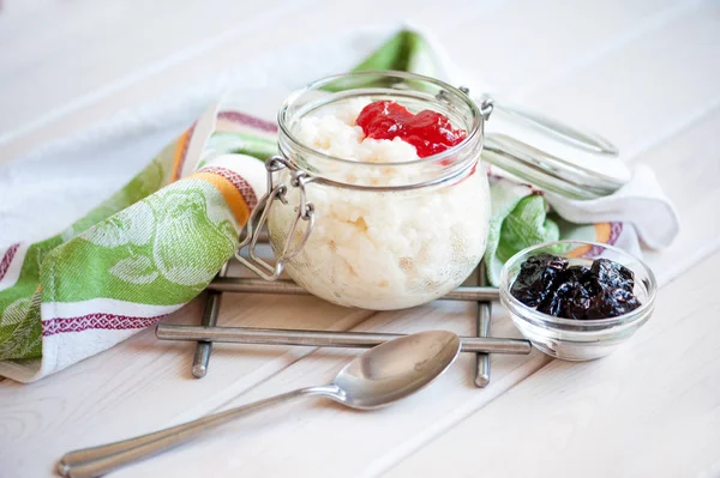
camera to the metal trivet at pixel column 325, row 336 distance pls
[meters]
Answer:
Around 0.622 m.
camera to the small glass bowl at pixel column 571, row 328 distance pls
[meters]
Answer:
Around 0.600 m.
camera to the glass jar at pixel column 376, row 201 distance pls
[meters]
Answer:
Around 0.598 m.
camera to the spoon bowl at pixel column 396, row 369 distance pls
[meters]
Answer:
Around 0.600 m.
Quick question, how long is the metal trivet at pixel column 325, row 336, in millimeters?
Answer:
Around 164 mm.
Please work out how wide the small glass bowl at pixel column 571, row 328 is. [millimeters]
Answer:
Around 65 mm.
